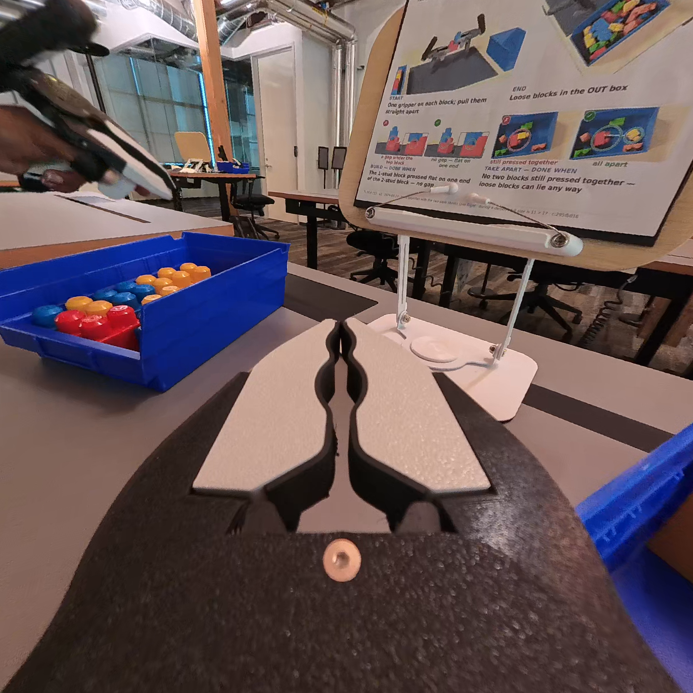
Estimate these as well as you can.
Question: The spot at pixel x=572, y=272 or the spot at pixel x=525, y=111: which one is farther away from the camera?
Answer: The spot at pixel x=572, y=272.

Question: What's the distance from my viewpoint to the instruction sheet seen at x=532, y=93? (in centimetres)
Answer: ~27.0 centimetres.

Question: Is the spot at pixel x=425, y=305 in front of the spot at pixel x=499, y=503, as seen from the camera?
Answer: No.

